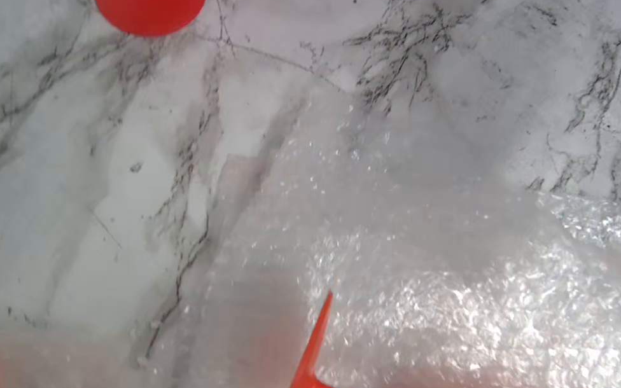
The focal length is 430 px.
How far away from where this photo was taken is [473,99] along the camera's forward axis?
0.948 ft

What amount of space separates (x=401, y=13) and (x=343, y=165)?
11.6 cm

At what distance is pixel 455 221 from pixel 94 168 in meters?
0.213

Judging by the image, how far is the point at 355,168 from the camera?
0.262 meters

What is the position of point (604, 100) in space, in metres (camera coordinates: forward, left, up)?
(0.301, -0.199, 0.058)

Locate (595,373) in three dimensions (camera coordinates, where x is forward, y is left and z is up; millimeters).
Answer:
(234, -160, -95)

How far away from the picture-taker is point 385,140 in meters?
0.271

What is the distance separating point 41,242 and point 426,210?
21.8 cm

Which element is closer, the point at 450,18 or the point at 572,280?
the point at 572,280

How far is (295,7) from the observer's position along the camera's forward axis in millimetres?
297

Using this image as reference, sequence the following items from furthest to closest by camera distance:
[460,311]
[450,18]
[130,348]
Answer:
[450,18], [460,311], [130,348]

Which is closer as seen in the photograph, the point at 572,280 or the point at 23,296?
the point at 23,296

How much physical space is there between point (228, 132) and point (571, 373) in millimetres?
235

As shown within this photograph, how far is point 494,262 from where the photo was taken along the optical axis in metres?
0.251

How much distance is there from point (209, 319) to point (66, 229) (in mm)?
92

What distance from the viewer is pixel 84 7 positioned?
278mm

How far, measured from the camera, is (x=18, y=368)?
20.4cm

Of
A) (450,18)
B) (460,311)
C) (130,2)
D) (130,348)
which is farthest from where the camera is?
(450,18)

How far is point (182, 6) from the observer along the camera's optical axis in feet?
0.940

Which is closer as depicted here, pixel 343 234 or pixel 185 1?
pixel 343 234

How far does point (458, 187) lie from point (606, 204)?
9.7 centimetres

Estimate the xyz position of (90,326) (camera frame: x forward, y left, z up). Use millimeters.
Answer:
(215, 115, -65)

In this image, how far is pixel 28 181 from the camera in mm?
237
